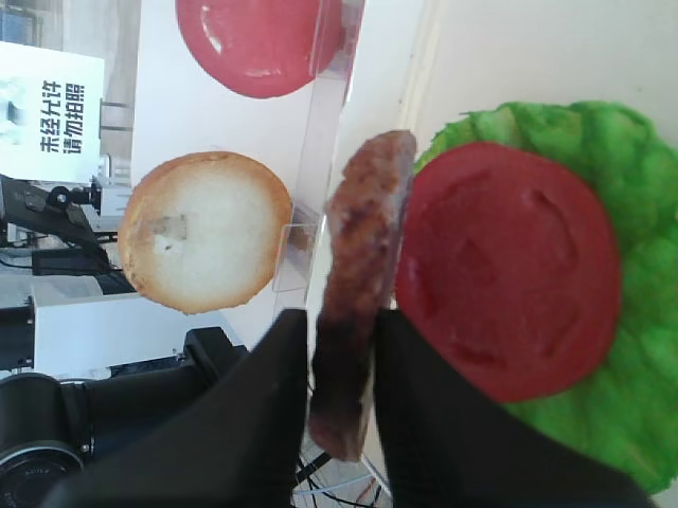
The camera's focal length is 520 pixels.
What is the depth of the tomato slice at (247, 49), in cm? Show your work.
Physical span ~ 6.8 cm
Opposite edges: (189, 49), (337, 49)
Span in pixels = 337 - 189 = 148 px
Distance = focal length * physical span / span in pixels = 520 * 6.8 / 148 = 23.9 cm
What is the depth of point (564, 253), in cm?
14.1
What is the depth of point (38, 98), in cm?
274.6
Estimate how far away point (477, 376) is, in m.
0.165
